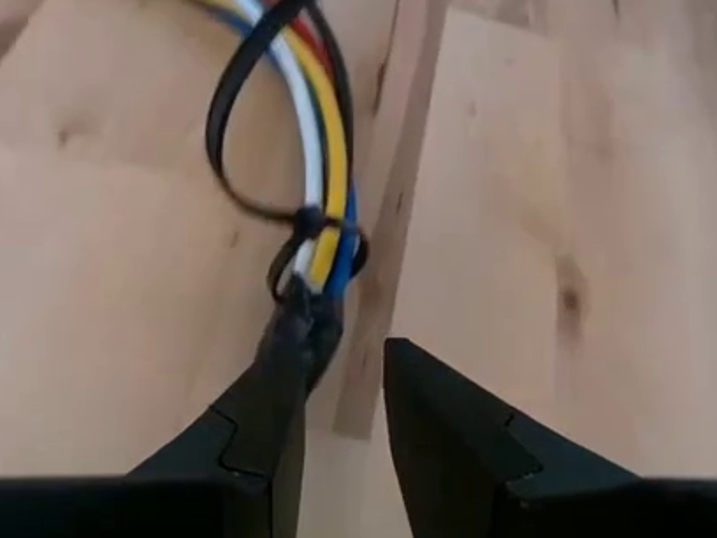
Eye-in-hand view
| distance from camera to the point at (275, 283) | 148 millimeters. |
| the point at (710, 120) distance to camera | 223 millimeters. |
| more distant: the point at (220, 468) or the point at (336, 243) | The point at (336, 243). |
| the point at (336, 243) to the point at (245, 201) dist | 31 millimeters. |
